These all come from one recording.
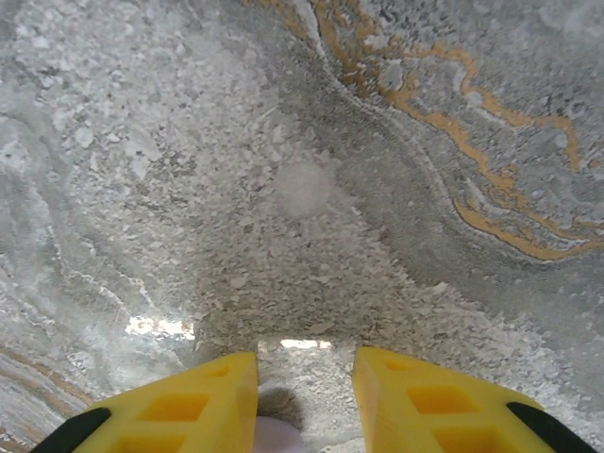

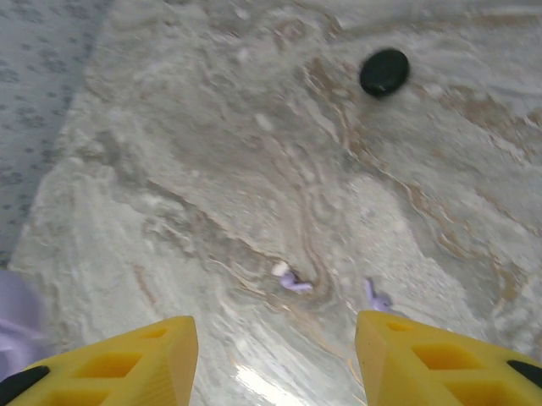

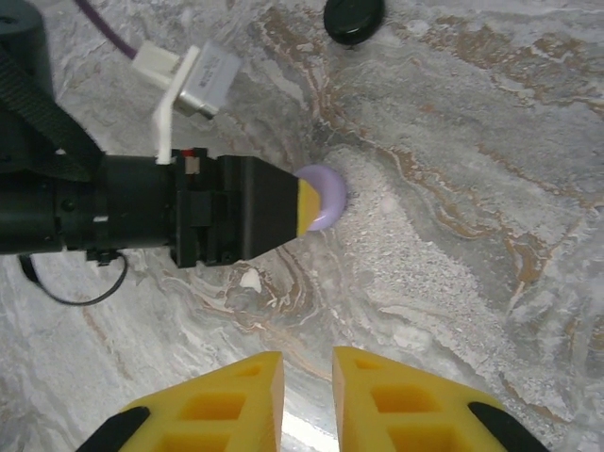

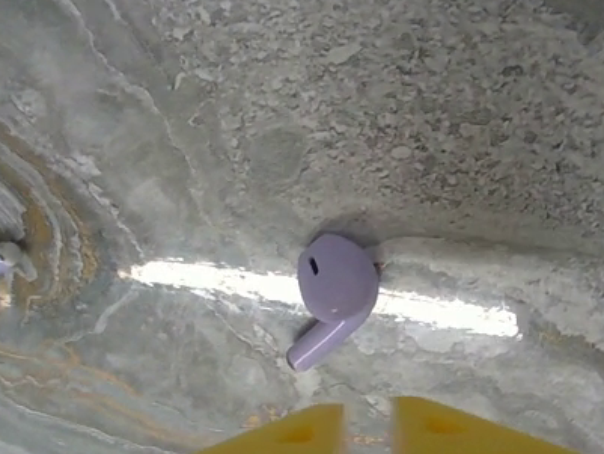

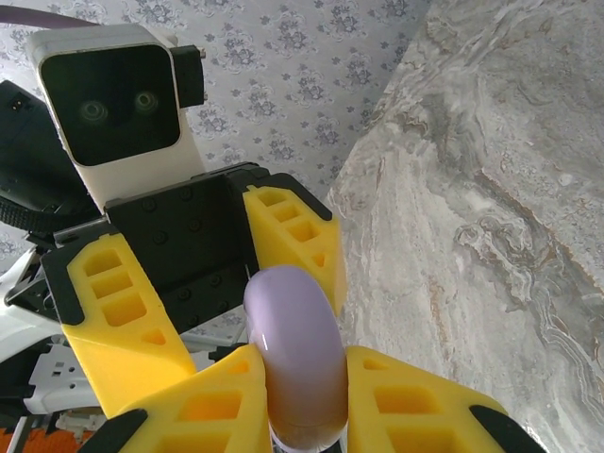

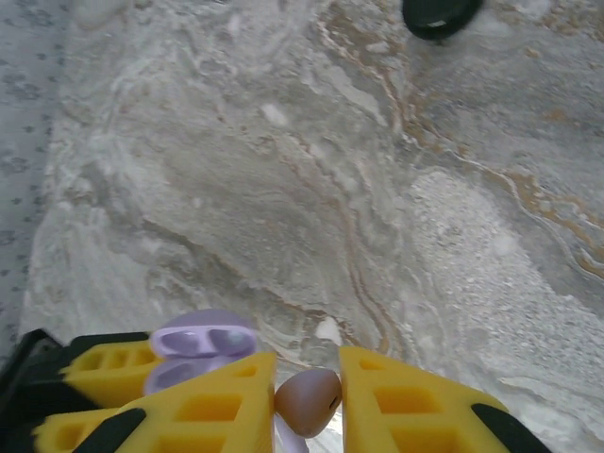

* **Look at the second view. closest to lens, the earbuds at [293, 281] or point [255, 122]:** earbuds at [293, 281]
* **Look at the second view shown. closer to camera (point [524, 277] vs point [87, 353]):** point [87, 353]
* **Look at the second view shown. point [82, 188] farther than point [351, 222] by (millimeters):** 219
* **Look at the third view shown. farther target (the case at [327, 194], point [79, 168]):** case at [327, 194]
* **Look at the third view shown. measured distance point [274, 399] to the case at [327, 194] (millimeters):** 202
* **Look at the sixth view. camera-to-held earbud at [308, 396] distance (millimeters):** 87
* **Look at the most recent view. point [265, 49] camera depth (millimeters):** 321
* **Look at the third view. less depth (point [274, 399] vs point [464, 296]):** point [274, 399]
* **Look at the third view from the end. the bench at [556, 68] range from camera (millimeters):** 94
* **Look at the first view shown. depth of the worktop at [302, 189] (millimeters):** 80
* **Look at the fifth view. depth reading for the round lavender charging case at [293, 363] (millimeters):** 79
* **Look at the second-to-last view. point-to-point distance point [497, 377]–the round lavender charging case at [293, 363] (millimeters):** 285
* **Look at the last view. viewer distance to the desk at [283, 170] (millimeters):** 298
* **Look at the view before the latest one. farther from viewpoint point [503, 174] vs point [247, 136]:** point [247, 136]
